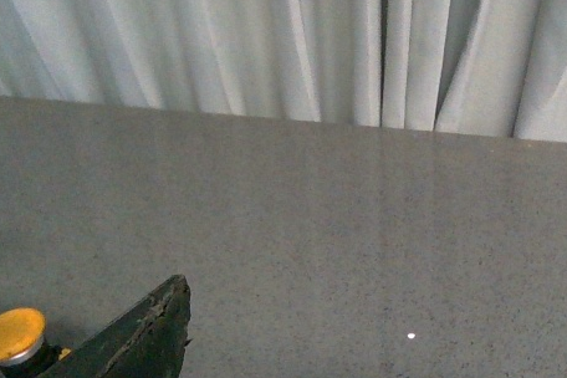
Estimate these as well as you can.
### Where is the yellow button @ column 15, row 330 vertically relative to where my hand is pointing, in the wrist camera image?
In the gripper frame, the vertical correction needed to align with the yellow button @ column 15, row 330 is 0.159 metres down.

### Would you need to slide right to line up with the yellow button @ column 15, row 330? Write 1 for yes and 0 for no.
0

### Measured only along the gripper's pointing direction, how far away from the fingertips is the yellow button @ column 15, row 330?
In the gripper's forward direction, the gap from the tips to the yellow button @ column 15, row 330 measures 0.137 metres.

